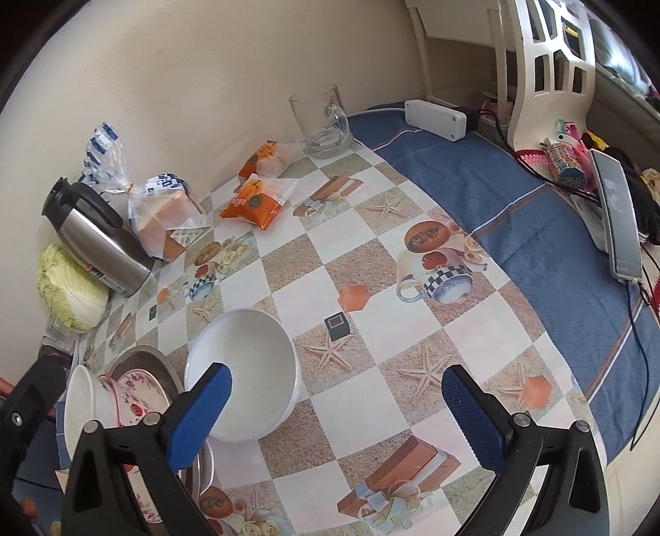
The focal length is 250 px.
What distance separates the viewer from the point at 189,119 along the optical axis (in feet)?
1.077

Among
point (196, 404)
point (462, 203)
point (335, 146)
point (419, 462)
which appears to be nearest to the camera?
point (196, 404)

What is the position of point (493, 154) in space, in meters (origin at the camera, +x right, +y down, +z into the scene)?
(0.242, -0.207, 0.288)

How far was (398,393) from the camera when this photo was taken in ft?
0.625

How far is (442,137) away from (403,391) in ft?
1.257

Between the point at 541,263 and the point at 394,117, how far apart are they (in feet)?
1.199

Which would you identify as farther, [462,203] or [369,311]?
[462,203]

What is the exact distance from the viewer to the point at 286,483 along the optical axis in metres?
0.174

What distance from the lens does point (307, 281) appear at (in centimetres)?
27.0

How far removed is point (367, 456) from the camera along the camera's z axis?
172 mm

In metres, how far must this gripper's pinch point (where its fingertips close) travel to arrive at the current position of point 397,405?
0.095

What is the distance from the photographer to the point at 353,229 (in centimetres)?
28.7

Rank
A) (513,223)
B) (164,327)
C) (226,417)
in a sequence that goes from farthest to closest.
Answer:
(164,327)
(513,223)
(226,417)

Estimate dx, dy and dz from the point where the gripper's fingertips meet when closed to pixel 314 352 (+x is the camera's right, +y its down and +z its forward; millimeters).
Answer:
(-20, 21, 101)

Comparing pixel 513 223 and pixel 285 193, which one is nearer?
pixel 513 223

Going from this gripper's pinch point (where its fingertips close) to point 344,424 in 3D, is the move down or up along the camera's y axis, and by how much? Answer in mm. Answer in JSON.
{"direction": "down", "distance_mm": 75}

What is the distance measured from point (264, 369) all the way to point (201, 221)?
28.2 centimetres

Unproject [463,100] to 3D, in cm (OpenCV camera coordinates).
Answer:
(32.3, -47.9, 44.0)

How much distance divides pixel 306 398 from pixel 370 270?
0.455 ft

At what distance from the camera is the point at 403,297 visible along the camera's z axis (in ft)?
0.756

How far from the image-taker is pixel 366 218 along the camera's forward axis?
28.9 centimetres

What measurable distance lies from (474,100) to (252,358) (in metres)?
0.750

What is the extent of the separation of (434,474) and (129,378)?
0.333m

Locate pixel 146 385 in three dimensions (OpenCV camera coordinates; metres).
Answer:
(-0.215, 0.108, 0.217)

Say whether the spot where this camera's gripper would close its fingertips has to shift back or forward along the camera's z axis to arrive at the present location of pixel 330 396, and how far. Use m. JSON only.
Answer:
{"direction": "forward", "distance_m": 0.077}

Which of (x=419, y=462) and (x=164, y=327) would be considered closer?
(x=419, y=462)

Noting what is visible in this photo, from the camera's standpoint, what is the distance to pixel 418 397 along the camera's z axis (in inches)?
7.24
